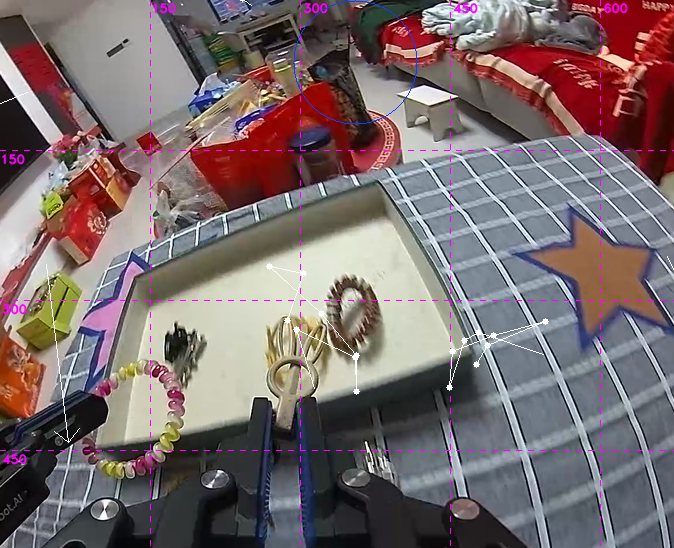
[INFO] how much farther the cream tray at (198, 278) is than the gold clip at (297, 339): 0.15 m.
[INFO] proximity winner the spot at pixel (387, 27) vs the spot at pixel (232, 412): The spot at pixel (232, 412).
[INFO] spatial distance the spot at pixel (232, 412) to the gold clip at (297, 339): 0.08 m.
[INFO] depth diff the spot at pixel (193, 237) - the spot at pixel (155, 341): 0.12 m.
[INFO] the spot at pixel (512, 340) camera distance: 0.23 m.
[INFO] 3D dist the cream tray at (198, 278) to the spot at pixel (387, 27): 2.40 m.
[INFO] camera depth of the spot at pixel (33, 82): 2.04 m.
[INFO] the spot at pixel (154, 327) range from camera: 0.34 m.
